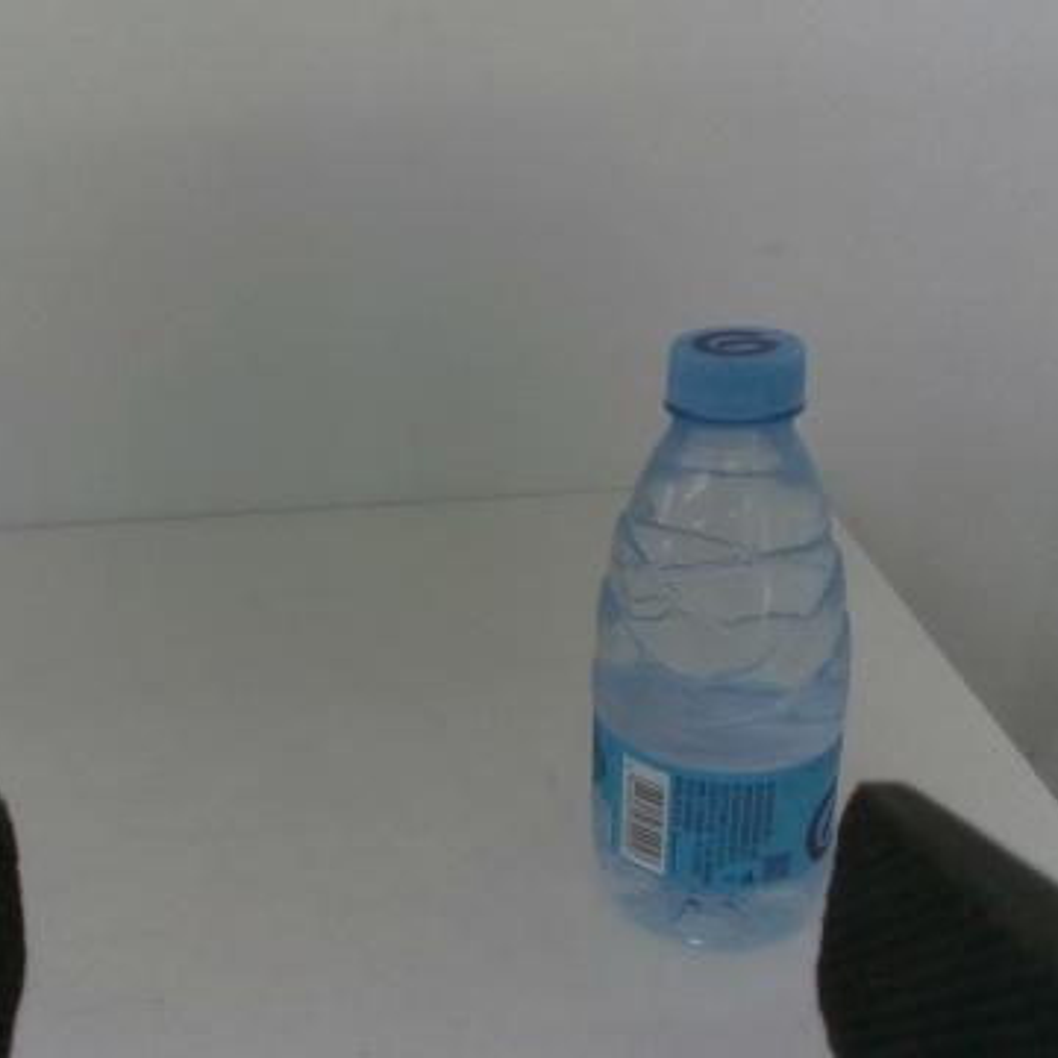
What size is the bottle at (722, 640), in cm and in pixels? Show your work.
Actual size ≈ 16.6 cm
Edges: (722, 330), (722, 947)
Apparent size = 947 - 330 = 617 px
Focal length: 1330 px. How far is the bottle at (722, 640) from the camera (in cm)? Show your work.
Distance = focal length × actual size / apparent size = 1330 × 16.6 / 617 = 35.8 cm
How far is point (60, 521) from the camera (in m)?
0.655
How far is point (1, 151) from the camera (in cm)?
57.9
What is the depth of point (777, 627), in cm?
33.2
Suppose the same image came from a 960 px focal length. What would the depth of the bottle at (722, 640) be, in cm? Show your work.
Distance = focal length × actual size / apparent size = 960 × 16.6 / 617 = 25.8 cm
